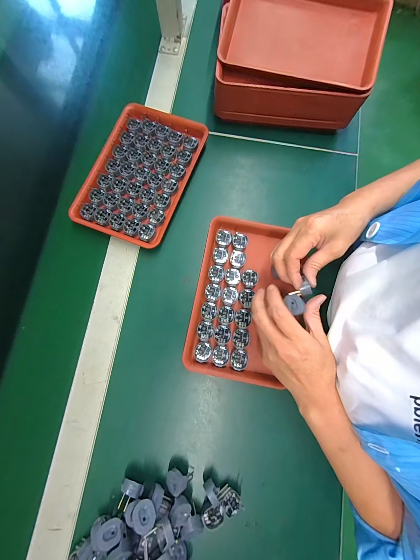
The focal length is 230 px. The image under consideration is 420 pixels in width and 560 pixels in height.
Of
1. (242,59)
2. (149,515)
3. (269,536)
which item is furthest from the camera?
(242,59)

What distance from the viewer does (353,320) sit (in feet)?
0.821

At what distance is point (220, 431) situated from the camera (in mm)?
315

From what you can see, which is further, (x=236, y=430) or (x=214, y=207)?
(x=214, y=207)

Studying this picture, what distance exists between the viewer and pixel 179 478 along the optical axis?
291 mm

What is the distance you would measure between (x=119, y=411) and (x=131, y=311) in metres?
0.139

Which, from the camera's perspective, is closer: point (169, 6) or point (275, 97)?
point (275, 97)

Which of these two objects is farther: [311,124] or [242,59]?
[311,124]

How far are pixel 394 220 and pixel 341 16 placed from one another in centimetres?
36.8

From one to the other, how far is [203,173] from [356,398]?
15.07 inches

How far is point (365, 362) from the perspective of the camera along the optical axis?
0.234 meters

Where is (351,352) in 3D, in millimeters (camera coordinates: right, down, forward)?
(156, 80, 248)

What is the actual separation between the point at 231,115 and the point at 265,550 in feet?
2.111

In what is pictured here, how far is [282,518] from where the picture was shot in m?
0.298

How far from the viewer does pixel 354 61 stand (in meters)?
0.345

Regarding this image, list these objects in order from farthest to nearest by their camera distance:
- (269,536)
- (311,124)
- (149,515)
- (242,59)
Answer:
(311,124)
(242,59)
(269,536)
(149,515)

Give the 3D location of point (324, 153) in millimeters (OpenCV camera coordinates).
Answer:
(207, -229, 407)

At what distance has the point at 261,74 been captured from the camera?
0.343 metres

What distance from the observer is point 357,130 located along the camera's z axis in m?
0.403

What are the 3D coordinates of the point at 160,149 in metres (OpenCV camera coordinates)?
(-0.086, -0.226, 0.389)

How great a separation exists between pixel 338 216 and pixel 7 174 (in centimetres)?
100.0

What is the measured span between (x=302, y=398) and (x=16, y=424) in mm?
965

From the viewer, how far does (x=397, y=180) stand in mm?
290
